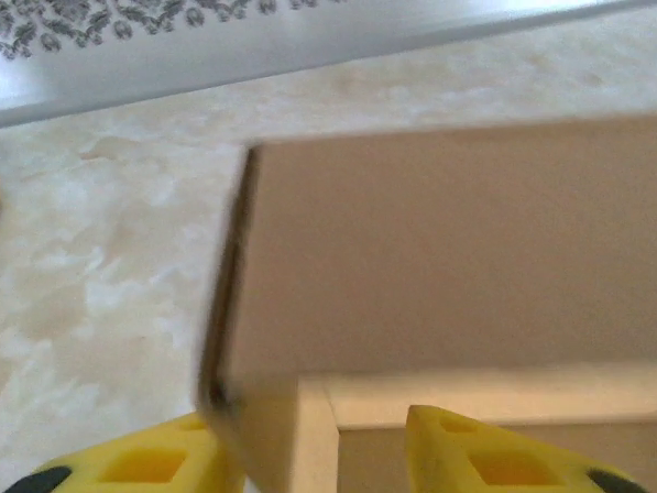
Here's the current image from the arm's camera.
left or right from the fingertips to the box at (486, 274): right
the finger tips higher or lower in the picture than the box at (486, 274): lower
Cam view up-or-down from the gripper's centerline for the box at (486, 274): up
